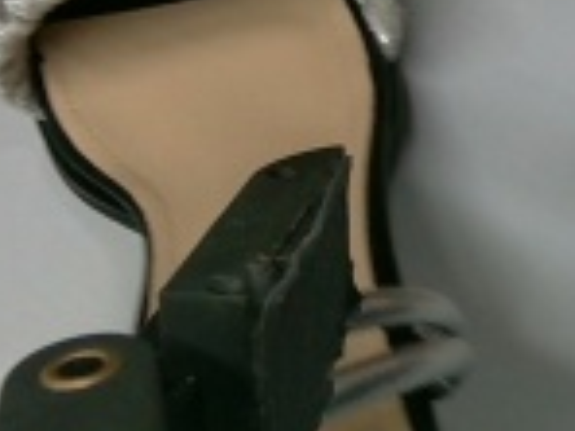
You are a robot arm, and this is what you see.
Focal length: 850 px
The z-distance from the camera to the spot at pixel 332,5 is 207 mm.
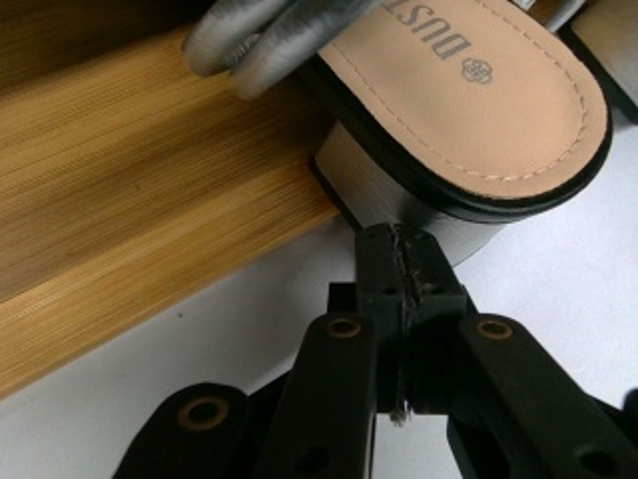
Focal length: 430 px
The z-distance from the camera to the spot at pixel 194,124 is 143 mm.
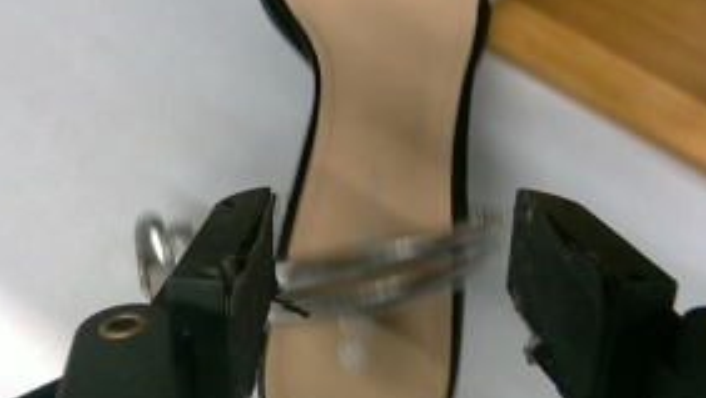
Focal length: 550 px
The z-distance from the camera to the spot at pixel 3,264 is 201 mm.
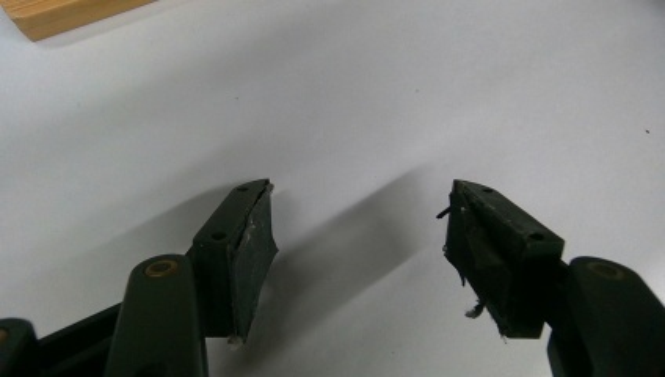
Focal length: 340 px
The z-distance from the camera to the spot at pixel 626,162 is 147 mm.
